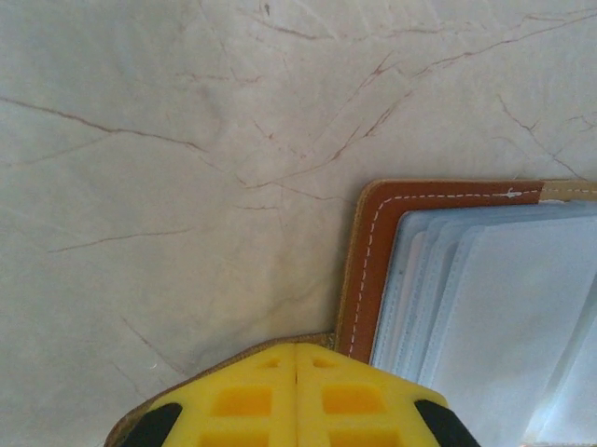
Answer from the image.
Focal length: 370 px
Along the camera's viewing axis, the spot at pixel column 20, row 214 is 6.0cm out.
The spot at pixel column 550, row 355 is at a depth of 11.2cm.
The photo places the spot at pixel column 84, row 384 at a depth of 7.6cm.
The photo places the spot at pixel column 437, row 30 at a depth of 7.4cm.
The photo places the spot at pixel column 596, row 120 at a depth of 10.2cm.
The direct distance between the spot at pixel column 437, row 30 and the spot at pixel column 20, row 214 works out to 8.5cm.
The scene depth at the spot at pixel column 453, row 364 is 9.8cm.
